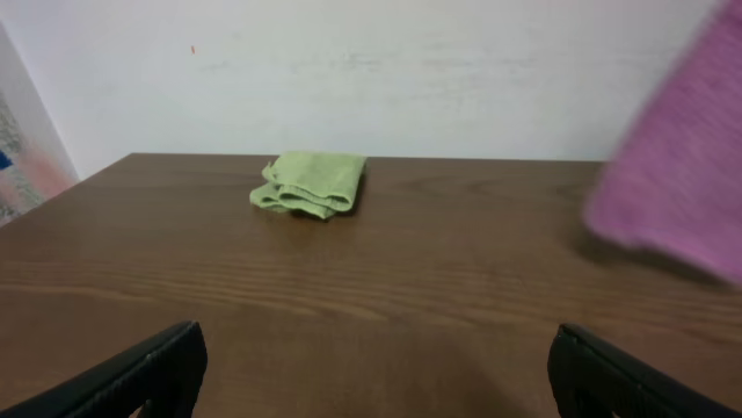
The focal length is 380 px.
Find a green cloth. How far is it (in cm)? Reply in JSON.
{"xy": [313, 179], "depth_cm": 48.1}
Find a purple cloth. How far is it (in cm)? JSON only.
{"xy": [666, 202], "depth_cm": 30.2}
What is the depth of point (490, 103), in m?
0.591
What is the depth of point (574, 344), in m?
0.084
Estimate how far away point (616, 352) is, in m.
0.076
